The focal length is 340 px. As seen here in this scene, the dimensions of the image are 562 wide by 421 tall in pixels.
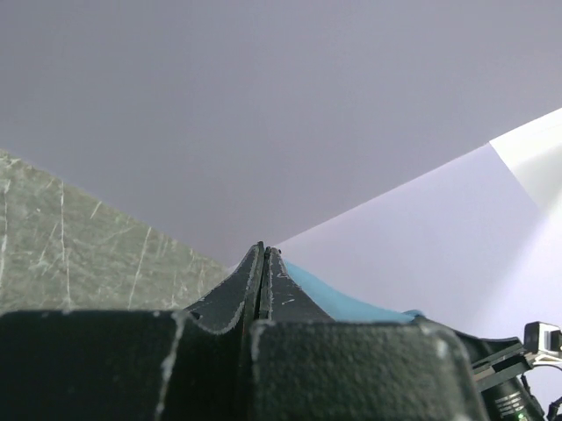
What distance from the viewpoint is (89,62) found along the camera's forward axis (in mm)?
536

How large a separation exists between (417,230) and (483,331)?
0.938ft

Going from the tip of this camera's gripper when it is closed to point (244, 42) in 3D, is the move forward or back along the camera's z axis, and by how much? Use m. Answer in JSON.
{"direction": "forward", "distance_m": 0.418}

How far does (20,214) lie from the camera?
591 mm

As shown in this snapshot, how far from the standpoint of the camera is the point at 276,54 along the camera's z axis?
0.60 m

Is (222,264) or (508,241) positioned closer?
(508,241)

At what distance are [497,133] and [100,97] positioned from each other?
95.7 cm

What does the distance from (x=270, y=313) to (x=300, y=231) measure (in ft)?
3.29

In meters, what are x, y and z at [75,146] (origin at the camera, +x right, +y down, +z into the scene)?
(-0.389, -0.127, 0.650)

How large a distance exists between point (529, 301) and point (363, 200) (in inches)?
18.42

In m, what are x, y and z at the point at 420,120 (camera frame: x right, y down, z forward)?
(0.331, -0.218, 0.807)

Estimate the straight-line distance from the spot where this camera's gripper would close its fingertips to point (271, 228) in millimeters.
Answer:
883

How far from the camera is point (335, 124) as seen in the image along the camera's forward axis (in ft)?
2.48

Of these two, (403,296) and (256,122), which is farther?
(403,296)

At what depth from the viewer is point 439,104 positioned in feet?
2.57

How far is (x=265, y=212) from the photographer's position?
3.142 feet

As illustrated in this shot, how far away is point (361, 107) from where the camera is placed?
2.416 ft

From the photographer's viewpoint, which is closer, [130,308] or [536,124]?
[130,308]

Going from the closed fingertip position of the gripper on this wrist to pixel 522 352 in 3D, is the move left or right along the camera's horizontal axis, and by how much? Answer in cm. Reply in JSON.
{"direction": "right", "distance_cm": 29.1}

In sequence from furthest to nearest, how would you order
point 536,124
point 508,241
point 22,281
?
point 536,124
point 508,241
point 22,281

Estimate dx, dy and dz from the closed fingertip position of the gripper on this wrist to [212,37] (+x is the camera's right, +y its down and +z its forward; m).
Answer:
(-0.103, -0.300, 0.400)

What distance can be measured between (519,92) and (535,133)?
20.6 cm

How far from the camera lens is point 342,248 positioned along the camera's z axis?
1.00m

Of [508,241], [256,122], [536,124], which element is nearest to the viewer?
[256,122]

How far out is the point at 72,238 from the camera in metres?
0.66

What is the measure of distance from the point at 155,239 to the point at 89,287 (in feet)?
0.83

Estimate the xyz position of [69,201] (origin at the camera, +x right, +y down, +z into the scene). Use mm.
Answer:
(-430, -23, 698)
